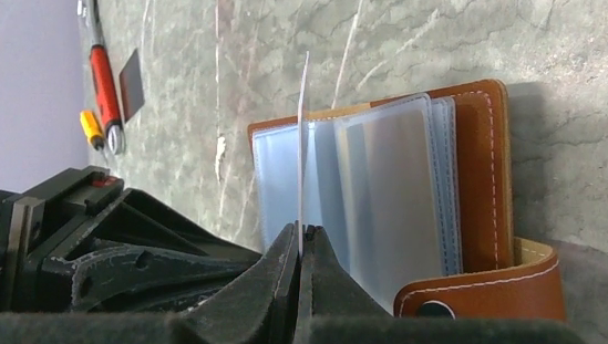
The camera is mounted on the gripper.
<question>So how far away from us is the spot at 414,240 in this picture?</question>
<answer>12.6 cm.</answer>
<question>Is the spot at 295,308 nearer the camera than the spot at 19,298 is?</question>
<answer>Yes.</answer>
<question>Depth of the spot at 1,186 from the viewer?</question>
<answer>71.6 cm.</answer>
